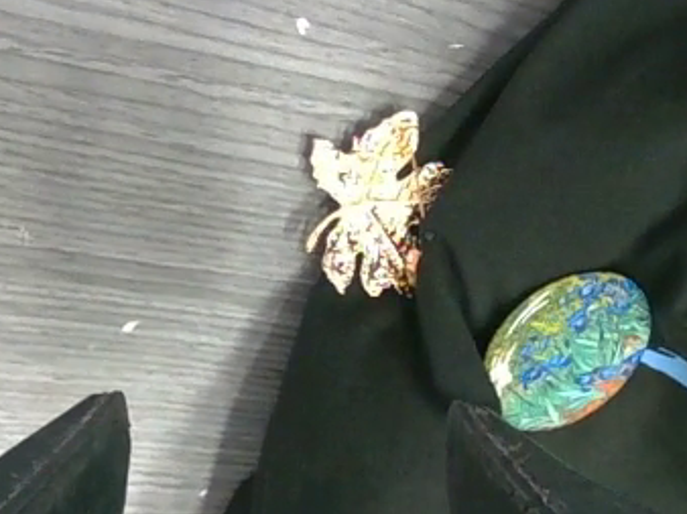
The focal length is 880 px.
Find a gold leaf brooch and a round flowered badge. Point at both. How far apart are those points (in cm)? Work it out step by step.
Gold leaf brooch: pixel (375, 202), depth ~ 19.8 cm
Round flowered badge: pixel (572, 350), depth ~ 19.8 cm
Difference in the image plane ~ 5.6 cm
Depth difference = 19.8 - 19.8 = 0.0 cm
Distance = sqrt(difference in the image plane**2 + depth difference**2) = sqrt(5.6**2 + 0.0**2) = 5.6 cm
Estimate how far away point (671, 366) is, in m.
0.20
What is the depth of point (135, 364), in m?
0.19
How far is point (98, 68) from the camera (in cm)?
17.3
